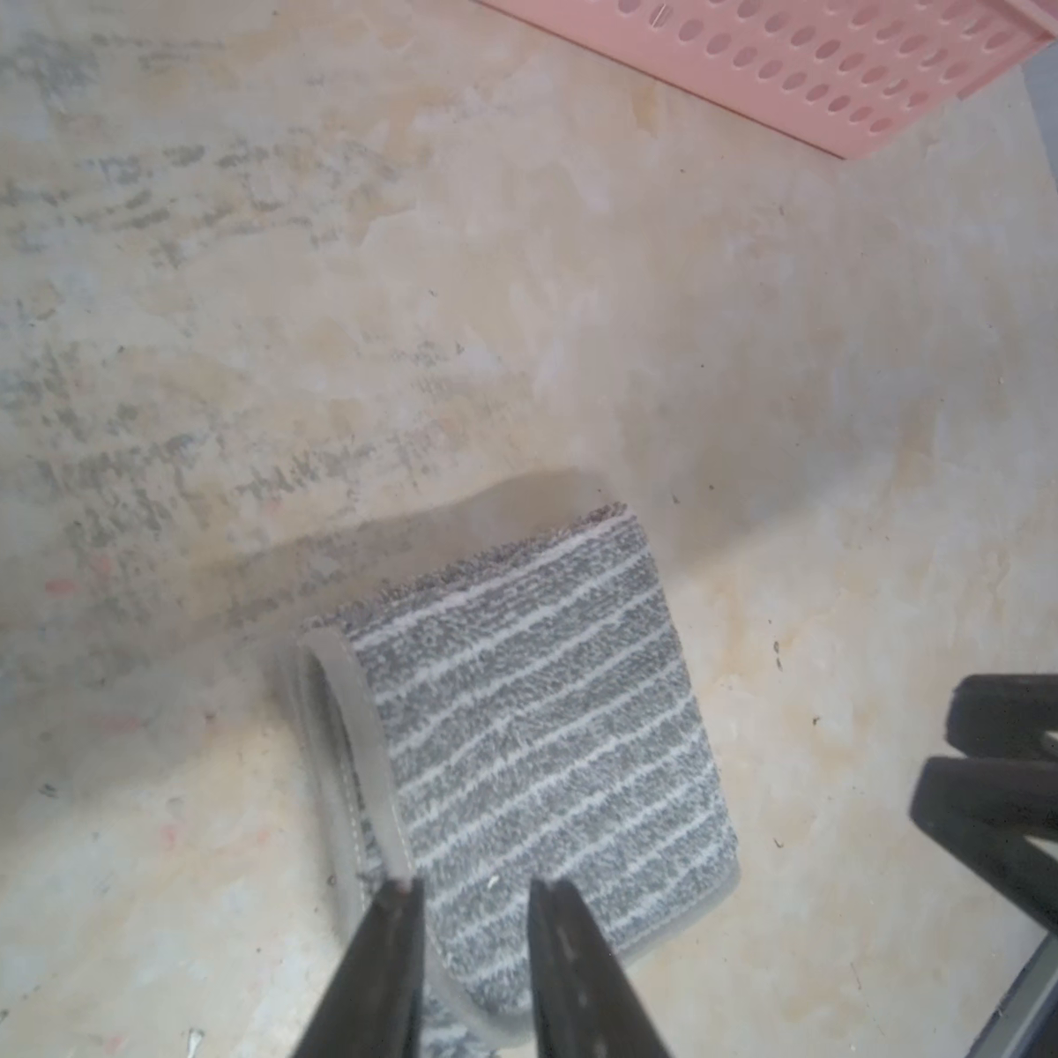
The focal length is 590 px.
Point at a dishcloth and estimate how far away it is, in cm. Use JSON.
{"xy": [507, 743], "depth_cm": 16.0}
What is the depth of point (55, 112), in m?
0.157
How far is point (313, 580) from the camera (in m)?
0.172
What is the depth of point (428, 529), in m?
0.188
